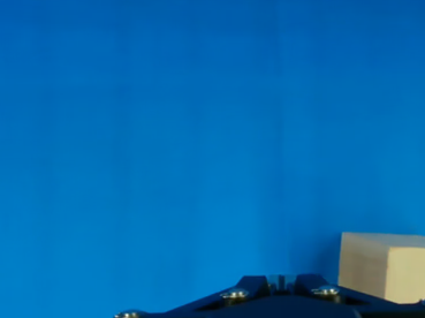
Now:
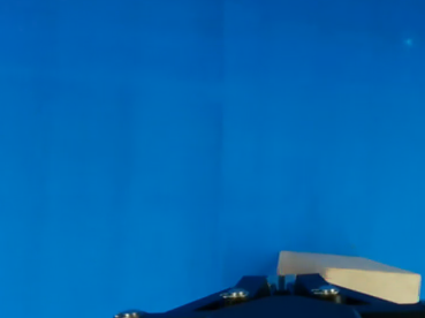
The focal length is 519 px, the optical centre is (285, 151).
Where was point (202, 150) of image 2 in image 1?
[265, 144]
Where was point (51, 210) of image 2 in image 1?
[137, 206]
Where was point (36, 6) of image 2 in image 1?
[111, 25]
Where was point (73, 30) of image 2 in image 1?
[144, 44]
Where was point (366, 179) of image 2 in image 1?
[423, 161]
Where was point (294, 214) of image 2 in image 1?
[355, 199]
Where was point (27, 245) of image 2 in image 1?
[119, 239]
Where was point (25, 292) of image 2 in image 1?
[121, 280]
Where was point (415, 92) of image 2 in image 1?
out of view
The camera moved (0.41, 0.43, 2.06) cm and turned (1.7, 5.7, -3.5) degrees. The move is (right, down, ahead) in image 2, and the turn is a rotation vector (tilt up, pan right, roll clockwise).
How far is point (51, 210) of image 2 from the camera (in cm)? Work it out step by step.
In image 1: (137, 206)
Lens distortion: small
Without the rotation = (137, 206) rotated by (-1.7, -5.7, 3.5) degrees = (75, 213)
Parallax in x = 75 - 51 = 24 px
Pixels from centre = 75 - 285 = -210 px
Depth = (focal length * move right - pixels from centre * move ahead) / parallax = (519 * 0.41 - (-210) * 2.06) / 24 = (212.79 - (-432.6)) / 24 = 645.39 / 24 = 26.9 cm
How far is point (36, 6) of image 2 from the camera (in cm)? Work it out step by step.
In image 1: (111, 25)
Lens distortion: small
Without the rotation = (111, 25) rotated by (-1.7, -5.7, 3.5) degrees = (61, 24)
Parallax in x = 61 - 36 = 25 px
Pixels from centre = 61 - 285 = -224 px
Depth = (focal length * move right - pixels from centre * move ahead) / parallax = (519 * 0.41 - (-224) * 2.06) / 25 = (212.79 - (-461.44)) / 25 = 674.23 / 25 = 27.0 cm
